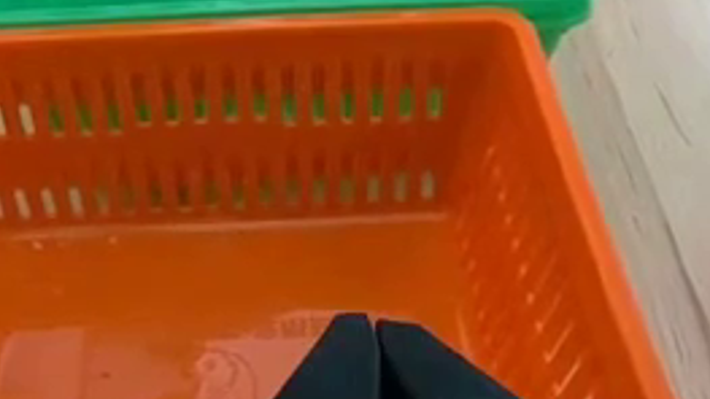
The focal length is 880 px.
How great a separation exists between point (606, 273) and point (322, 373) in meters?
0.084

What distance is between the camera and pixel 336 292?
227 millimetres

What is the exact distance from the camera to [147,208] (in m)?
0.234

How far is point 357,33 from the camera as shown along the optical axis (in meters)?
0.206

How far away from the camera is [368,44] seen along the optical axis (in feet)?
0.685

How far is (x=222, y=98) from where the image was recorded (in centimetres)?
21.3

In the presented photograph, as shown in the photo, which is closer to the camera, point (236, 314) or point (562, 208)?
point (562, 208)

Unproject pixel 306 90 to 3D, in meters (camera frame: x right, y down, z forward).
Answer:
(-0.012, -0.027, 0.215)

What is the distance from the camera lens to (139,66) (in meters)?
0.204

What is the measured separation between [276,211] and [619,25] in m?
0.152

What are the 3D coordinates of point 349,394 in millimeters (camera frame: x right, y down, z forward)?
(-1, 18, 82)

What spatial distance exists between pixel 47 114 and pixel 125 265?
4.5 cm

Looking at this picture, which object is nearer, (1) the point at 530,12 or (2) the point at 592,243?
(2) the point at 592,243

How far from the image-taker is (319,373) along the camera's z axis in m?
0.087

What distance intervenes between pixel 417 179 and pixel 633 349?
10.0cm

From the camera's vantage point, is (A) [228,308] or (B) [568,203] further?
(A) [228,308]

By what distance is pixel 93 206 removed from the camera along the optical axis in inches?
9.12

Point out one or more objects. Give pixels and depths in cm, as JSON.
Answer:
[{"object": "orange basket", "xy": [168, 246], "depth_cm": 23.5}]
